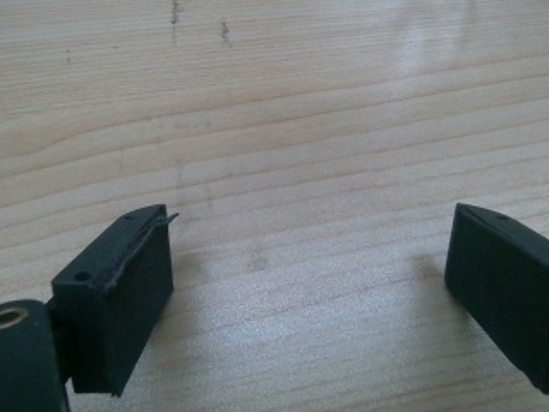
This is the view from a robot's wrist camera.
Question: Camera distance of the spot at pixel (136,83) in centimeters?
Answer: 14.5cm

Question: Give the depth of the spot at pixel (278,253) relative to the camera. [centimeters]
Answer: 11.3cm

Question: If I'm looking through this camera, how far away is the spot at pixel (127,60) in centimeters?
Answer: 15.1cm

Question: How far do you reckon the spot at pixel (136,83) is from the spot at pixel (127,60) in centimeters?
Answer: 1.4cm

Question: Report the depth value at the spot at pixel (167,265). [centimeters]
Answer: 8.9cm

